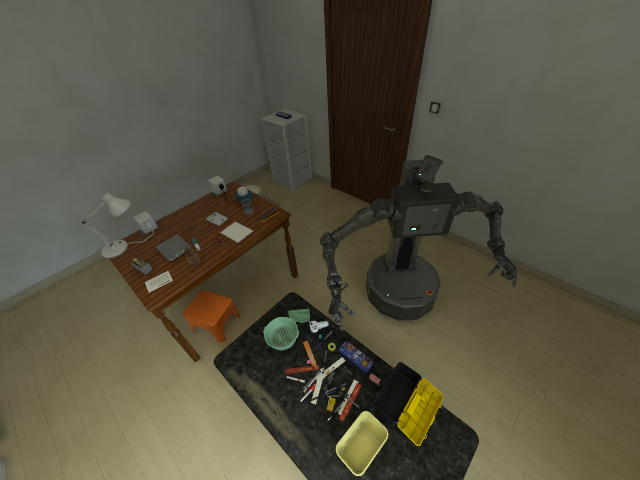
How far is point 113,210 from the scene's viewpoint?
177.2 centimetres

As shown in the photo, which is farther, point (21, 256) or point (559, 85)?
point (21, 256)

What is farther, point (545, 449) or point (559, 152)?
point (559, 152)

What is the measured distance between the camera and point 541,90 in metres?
1.85

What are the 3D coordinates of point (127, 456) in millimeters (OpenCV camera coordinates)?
(-1209, 1360, 1781)

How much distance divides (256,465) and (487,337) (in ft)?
6.07

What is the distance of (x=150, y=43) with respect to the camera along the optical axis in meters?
2.60

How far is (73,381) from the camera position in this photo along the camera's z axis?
84.29 inches

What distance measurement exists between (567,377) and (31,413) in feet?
12.30

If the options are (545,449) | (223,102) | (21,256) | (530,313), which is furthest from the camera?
(223,102)

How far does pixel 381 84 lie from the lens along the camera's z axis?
2.54 metres

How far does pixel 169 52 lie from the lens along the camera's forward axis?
2738mm

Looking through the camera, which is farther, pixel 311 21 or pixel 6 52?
pixel 311 21

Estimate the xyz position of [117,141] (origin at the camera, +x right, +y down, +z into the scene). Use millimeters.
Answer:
(-1959, -953, 2742)

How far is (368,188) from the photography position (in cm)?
335.7

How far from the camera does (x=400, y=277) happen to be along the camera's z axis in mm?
2338

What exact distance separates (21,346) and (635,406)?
179.48 inches

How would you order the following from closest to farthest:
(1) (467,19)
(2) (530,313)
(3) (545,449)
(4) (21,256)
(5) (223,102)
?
(3) (545,449) → (1) (467,19) → (2) (530,313) → (4) (21,256) → (5) (223,102)

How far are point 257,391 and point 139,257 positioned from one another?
122.4 centimetres

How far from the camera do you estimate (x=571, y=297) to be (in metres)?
2.40

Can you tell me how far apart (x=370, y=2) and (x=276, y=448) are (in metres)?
3.28

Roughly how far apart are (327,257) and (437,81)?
1672mm

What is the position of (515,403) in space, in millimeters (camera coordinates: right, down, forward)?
(1284, 1074, 1862)
